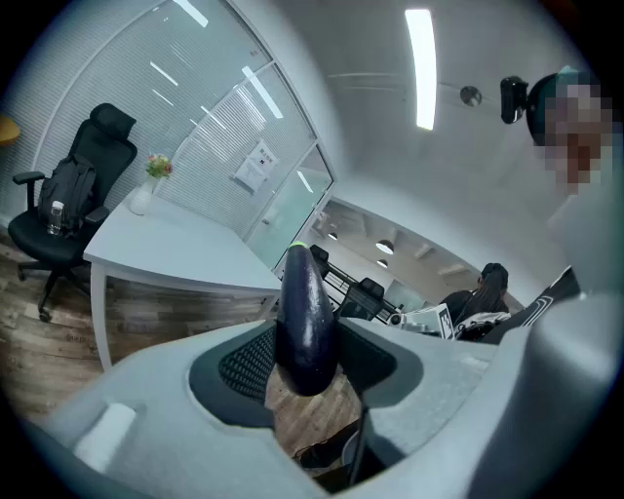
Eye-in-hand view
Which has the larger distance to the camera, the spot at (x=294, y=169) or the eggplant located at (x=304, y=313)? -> the spot at (x=294, y=169)
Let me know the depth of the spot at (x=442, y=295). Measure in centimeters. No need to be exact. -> 439 centimeters
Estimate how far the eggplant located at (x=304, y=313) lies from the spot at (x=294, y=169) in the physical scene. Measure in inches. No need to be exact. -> 81 inches
